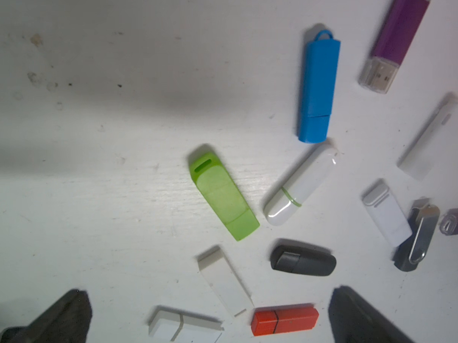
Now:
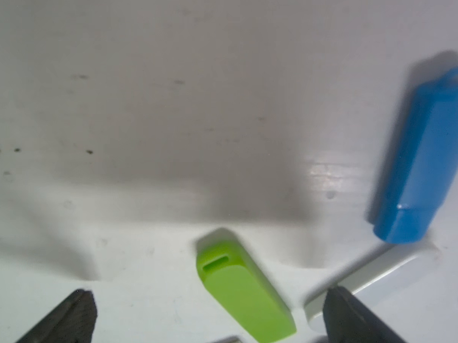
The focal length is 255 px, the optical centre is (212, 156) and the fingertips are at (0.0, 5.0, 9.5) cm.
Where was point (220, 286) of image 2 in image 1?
[206, 186]
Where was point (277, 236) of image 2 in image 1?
[241, 150]
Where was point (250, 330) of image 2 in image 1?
[228, 226]
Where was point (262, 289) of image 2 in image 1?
[235, 186]
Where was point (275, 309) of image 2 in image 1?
[244, 204]
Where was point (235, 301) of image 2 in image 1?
[217, 198]
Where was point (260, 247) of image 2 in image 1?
[231, 159]
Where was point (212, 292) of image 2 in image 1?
[201, 192]
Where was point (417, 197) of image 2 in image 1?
[316, 108]
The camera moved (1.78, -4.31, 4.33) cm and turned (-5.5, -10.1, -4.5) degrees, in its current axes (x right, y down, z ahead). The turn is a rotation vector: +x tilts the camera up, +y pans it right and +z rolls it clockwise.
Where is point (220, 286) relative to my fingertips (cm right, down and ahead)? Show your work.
Match in image 1: (206, 186)
Lens distortion: small
Without the rotation = (206, 186) rotated by (5.5, 10.1, 4.5) degrees = (250, 163)
Disparity in y = 163 - 286 = -123 px
Pixels from centre = 163 - 156 = 7 px
Depth = (focal length × move down - pixels from centre × move ahead) / disparity = (255 × (-4.31) - 7 × 4.33) / (-123) = (-1099.05 - 30.31) / (-123) = -1129.36 / (-123) = 9.2 cm
Right of the camera ≈ 0.3 cm
Down from the camera ≈ 4.4 cm
From the fingertips = (right, down, depth) - fingertips = (0.3, 4.4, 9.2) - (0.0, 5.0, 9.5) = (0.3, -0.6, -0.3) cm
Would the fingertips close on that exact spot? yes
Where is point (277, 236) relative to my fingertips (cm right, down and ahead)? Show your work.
Match in image 1: (241, 150)
Lens distortion: small
Without the rotation = (241, 150) rotated by (5.5, 10.1, 4.5) degrees = (290, 129)
Disparity in y = 129 - 236 = -107 px
Pixels from centre = 129 - 156 = -27 px
Depth = (focal length × move down - pixels from centre × move ahead) / disparity = (255 × (-4.31) - (-27) × 4.33) / (-107) = (-1099.05 - (-116.91)) / (-107) = -982.14 / (-107) = 9.2 cm
Right of the camera ≈ 2.3 cm
Down from the camera ≈ 2.7 cm
From the fingertips = (right, down, depth) - fingertips = (2.3, 2.7, 9.2) - (0.0, 5.0, 9.5) = (2.3, -2.3, -0.3) cm
Would the fingertips close on that exact spot? no
